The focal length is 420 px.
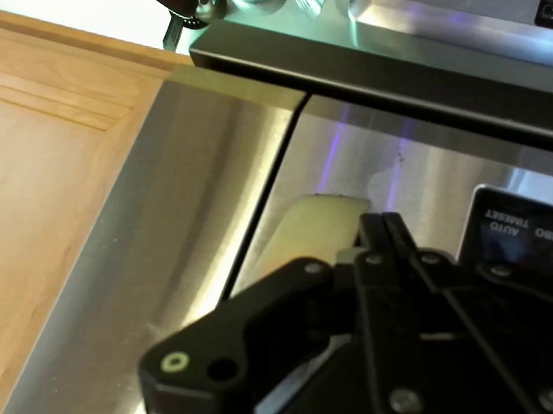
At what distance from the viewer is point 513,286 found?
0.11 meters

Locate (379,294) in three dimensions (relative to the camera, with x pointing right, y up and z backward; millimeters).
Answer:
(25, -21, -102)

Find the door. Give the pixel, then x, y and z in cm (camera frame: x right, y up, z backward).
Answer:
(23, 199), at (-18.1, 0.5, -31.7)

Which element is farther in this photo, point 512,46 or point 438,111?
point 512,46

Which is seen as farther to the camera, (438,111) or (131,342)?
(438,111)

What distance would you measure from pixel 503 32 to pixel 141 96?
0.42 m

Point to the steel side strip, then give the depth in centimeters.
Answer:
(185, 213), 19.6 centimeters

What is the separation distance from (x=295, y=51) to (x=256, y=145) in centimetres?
7.1

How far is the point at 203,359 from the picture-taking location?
90 mm

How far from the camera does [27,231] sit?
308 mm

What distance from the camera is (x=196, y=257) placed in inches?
7.42

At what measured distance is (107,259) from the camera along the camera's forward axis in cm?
19.6

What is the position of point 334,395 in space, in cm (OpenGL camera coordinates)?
(1.1, -3.6, -8.1)

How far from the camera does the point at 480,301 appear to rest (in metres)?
0.10

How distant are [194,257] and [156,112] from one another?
80 mm

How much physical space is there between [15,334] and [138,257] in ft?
0.50

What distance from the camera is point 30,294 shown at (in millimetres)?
292

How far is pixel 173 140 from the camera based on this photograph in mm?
211
